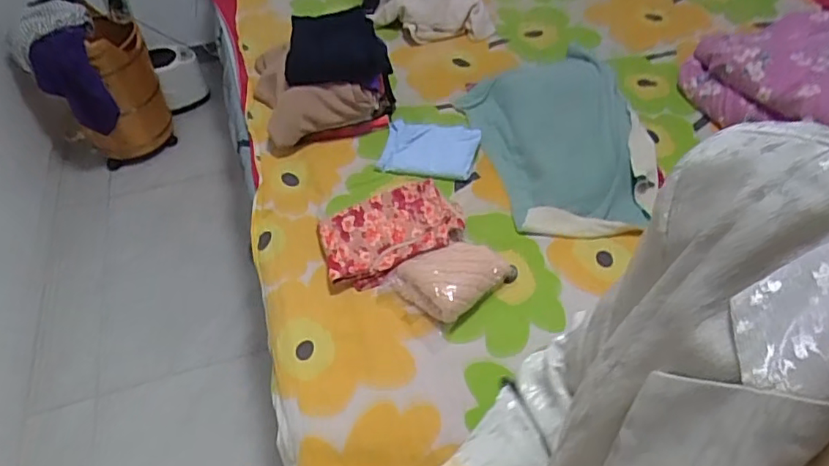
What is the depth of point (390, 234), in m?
1.19
